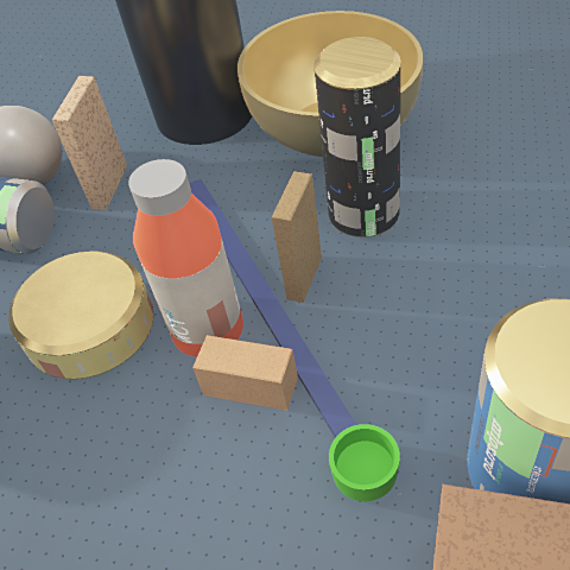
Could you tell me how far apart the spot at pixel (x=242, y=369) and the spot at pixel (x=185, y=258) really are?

Roughly 2.9 inches

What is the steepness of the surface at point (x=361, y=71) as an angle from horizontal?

Roughly 1 degree

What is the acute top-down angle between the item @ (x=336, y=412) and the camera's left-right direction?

Roughly 65 degrees

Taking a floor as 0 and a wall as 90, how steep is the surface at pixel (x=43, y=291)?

Roughly 0 degrees

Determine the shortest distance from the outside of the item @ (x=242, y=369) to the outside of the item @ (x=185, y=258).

Roughly 0.3 inches

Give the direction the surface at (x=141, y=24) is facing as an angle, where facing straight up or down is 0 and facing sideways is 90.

Roughly 90 degrees

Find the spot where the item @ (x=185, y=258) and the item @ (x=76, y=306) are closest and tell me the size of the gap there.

Roughly 0.5 inches

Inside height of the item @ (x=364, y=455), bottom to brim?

Roughly 0.5 inches

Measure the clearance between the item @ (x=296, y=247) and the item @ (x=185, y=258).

Roughly 1.3 inches

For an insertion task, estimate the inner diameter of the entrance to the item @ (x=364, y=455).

Roughly 1.3 inches

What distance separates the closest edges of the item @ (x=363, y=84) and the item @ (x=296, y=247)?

Roughly 1.0 inches

